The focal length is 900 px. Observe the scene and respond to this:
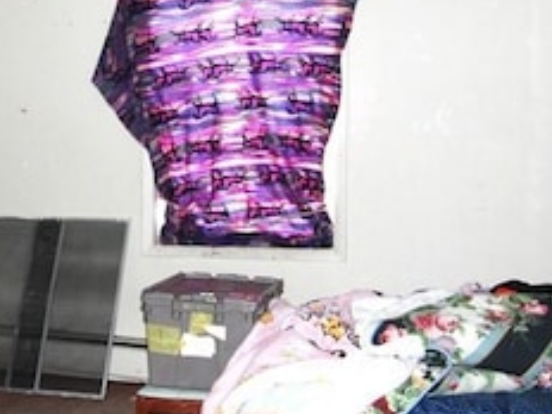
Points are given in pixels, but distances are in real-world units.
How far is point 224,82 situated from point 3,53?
1.27 meters

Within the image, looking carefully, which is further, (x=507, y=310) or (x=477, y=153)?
(x=477, y=153)

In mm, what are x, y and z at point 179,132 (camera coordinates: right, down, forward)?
(-495, -378, 4547)

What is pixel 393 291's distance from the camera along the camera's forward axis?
4447mm

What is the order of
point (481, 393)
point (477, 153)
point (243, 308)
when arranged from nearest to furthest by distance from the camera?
point (481, 393) → point (243, 308) → point (477, 153)

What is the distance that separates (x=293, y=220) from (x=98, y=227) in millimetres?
1038

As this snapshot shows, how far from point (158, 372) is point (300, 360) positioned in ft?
2.32

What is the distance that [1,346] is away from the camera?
4.55 metres

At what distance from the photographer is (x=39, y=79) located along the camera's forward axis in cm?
474

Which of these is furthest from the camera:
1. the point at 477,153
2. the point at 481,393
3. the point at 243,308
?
the point at 477,153

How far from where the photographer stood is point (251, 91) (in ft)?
14.7

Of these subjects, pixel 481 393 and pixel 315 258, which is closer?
pixel 481 393

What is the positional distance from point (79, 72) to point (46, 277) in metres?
1.10

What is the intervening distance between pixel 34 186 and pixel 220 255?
43.4 inches

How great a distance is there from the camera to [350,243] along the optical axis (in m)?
4.49

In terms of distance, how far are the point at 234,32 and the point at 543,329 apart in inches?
94.1

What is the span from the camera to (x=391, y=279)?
4.46 metres

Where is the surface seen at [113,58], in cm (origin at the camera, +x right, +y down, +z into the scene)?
(-85, -77, 463)

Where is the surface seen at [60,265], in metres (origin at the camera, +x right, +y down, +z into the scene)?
(-1.14, 0.31, 4.64)

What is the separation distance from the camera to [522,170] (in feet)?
14.2

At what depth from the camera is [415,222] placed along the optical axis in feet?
14.5

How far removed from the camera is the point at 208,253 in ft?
15.1

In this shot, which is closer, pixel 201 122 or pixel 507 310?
pixel 507 310
